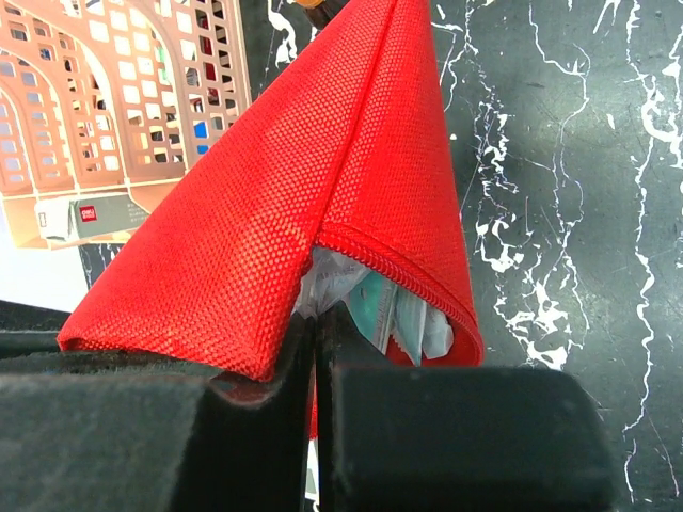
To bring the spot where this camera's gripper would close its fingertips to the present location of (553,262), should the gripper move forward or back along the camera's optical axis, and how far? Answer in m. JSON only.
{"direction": "forward", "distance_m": 0.156}

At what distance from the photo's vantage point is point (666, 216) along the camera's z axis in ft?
0.874

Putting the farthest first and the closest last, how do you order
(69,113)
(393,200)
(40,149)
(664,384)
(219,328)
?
1. (40,149)
2. (69,113)
3. (664,384)
4. (393,200)
5. (219,328)

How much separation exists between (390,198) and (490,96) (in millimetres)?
244

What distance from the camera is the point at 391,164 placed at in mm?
102

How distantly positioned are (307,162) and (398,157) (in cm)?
2.4

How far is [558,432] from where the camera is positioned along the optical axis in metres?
0.031

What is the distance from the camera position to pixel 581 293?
0.301 meters

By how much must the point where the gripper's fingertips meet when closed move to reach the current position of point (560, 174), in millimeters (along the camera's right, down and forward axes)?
(160, -76, 140)

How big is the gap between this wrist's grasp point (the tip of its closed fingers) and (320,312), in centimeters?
3.3

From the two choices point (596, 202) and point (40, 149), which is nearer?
point (596, 202)

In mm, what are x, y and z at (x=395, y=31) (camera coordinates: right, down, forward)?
(15, -63, 115)

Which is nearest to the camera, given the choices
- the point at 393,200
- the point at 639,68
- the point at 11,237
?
the point at 393,200

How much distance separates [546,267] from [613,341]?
0.069 metres

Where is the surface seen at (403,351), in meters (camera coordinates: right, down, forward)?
(0.024, 0.036, 0.165)

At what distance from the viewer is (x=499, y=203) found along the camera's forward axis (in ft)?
1.027

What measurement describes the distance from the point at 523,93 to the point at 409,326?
0.220 m

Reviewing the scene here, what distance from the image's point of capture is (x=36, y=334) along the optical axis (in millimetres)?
114

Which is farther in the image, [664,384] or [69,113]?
[69,113]

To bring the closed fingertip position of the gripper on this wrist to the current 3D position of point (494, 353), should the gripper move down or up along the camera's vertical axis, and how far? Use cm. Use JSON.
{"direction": "down", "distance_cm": 6.0}

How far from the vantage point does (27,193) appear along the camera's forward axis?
48.3 cm

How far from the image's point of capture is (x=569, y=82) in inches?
10.83

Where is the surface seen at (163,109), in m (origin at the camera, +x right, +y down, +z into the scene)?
(-0.174, -0.147, 0.406)

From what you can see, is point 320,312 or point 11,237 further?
point 11,237

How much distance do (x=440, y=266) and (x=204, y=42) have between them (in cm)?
34.1

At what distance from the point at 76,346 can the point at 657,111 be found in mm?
324

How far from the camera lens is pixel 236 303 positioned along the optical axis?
0.266ft
